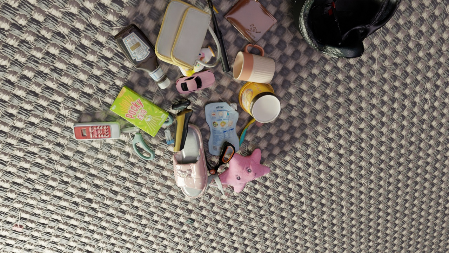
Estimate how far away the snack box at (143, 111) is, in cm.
97.2
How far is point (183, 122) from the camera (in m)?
0.968
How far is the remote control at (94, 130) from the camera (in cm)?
99.0
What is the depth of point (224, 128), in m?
1.050
